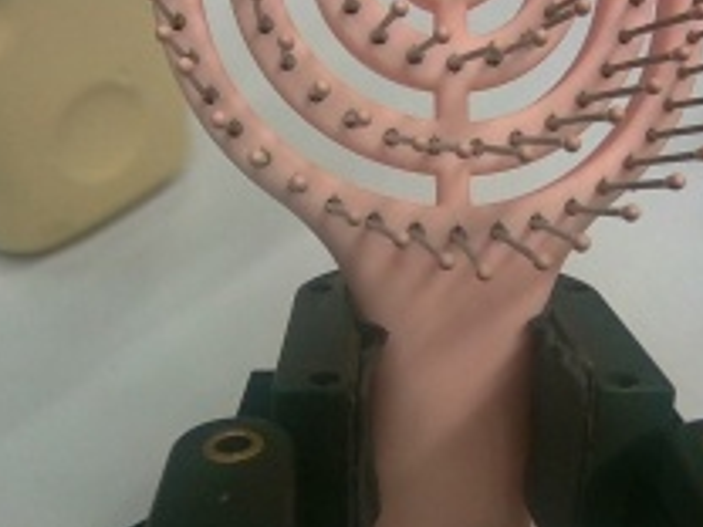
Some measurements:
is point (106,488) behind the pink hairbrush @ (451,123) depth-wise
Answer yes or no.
yes

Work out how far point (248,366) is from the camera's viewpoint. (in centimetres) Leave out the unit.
22.7

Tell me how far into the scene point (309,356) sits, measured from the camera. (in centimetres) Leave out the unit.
8.1

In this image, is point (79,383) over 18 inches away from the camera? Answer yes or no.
no

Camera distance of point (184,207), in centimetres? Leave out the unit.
26.6

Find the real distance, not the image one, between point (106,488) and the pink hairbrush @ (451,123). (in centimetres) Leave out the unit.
16.1

